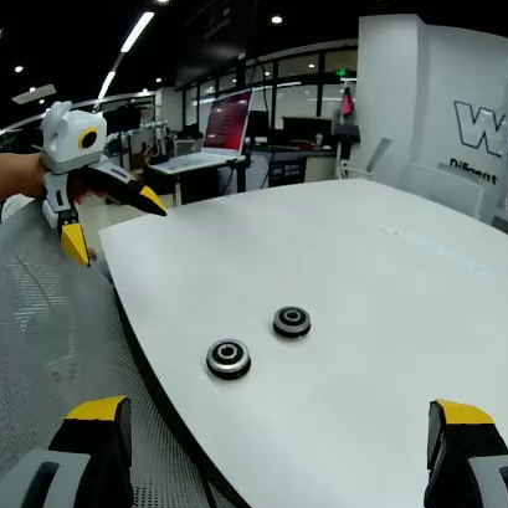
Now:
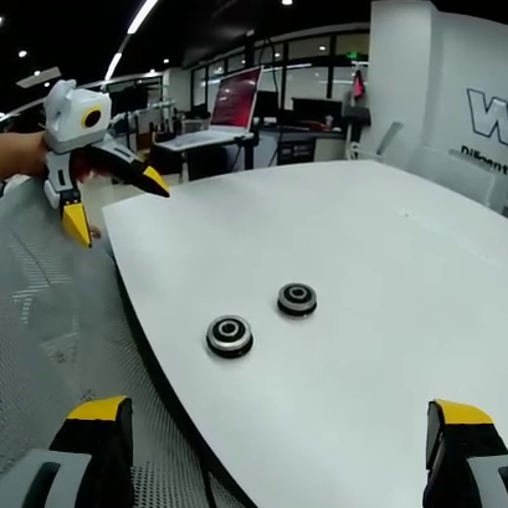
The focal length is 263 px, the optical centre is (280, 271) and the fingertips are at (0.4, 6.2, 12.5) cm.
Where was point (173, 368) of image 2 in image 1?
[174, 389]
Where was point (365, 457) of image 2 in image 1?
[362, 470]
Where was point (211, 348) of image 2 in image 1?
[211, 370]
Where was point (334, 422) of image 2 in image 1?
[331, 438]
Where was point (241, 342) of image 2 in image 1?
[240, 364]
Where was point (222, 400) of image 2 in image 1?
[223, 419]
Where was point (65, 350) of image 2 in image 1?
[65, 370]
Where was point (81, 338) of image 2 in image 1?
[81, 358]
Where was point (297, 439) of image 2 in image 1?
[296, 455]
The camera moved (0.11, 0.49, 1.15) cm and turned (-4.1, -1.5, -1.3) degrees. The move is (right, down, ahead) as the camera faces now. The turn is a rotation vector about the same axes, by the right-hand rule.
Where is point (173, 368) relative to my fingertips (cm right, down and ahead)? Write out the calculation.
In image 1: (174, 389)
Lens distortion: too large to triangulate
Depth by eye ≈ 21.6 cm
Right of the camera ≈ -9.9 cm
Down from the camera ≈ 8.9 cm
From the fingertips = (right, down, depth) − fingertips = (-9.9, 8.9, 21.6) − (0.4, 6.2, 12.5) = (-10.3, 2.7, 9.1) cm
Would closing now pinch that exact spot? no
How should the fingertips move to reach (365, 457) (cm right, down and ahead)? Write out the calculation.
In image 1: (362, 470)
Lens distortion: too large to triangulate
Depth by eye ≈ 15.8 cm
Right of the camera ≈ 6.6 cm
Down from the camera ≈ 14.4 cm
From the fingertips = (right, down, depth) − fingertips = (6.6, 14.4, 15.8) − (0.4, 6.2, 12.5) = (6.2, 8.2, 3.3) cm
Would closing now pinch that exact spot? no
